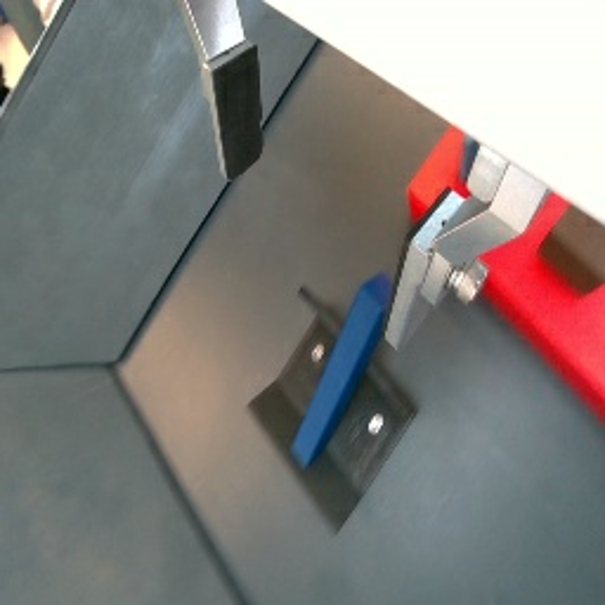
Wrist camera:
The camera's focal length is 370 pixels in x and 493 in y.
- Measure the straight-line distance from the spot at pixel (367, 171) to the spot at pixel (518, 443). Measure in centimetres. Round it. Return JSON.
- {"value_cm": 24}
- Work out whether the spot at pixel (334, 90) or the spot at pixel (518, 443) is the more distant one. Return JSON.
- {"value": "spot at pixel (334, 90)"}
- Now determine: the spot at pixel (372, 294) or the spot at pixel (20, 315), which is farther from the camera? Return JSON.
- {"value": "spot at pixel (20, 315)"}
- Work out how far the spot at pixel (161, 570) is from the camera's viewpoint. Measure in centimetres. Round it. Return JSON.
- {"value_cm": 37}
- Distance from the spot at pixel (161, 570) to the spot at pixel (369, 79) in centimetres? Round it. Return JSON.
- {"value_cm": 44}
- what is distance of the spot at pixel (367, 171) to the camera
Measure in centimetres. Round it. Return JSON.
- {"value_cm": 39}
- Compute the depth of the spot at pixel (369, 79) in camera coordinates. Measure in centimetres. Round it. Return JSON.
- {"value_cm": 40}
